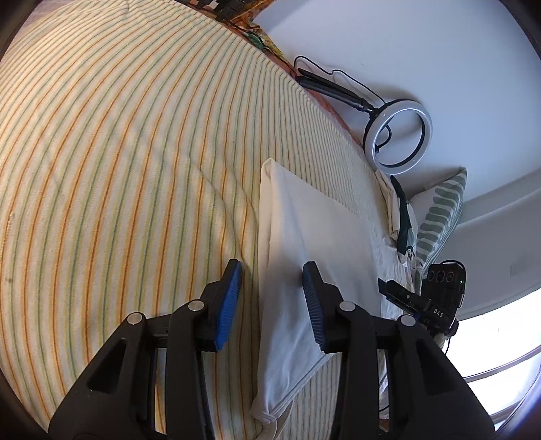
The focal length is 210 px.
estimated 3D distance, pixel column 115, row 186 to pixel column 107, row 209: 1.3 cm
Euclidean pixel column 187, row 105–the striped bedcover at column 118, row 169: 7.6 cm
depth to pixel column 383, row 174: 50.1 cm
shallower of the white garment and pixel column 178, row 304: Pixel column 178, row 304
